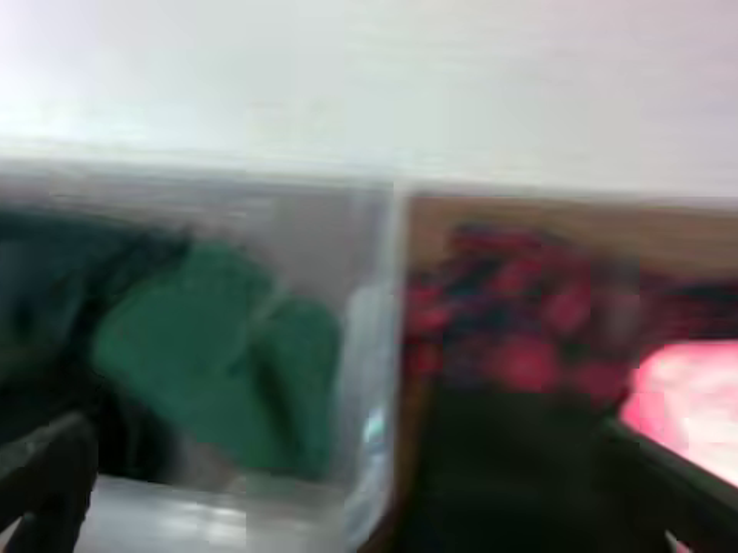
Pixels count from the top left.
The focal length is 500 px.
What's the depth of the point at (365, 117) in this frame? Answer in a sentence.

Looking through the camera, the point at (365, 117) is about 59.6 cm away.

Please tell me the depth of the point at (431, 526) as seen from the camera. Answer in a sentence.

Relative to the camera, the point at (431, 526) sits at a depth of 29.5 cm.

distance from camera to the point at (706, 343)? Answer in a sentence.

The distance between the lens and the point at (706, 343) is 38.6 cm.

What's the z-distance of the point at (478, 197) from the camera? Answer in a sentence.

In this image, the depth of the point at (478, 197) is roughly 64.7 cm.

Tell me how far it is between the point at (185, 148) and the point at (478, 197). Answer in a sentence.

The 3D distance between the point at (185, 148) and the point at (478, 197) comes to 37.9 cm.

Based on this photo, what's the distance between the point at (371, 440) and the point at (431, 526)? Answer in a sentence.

The direct distance between the point at (371, 440) and the point at (431, 526) works out to 13.0 cm.

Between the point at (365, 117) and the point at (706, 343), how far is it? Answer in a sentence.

Measured point to point, the point at (706, 343) and the point at (365, 117) are 41.0 cm apart.

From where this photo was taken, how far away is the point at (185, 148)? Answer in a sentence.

The camera is separated from the point at (185, 148) by 61.7 cm.

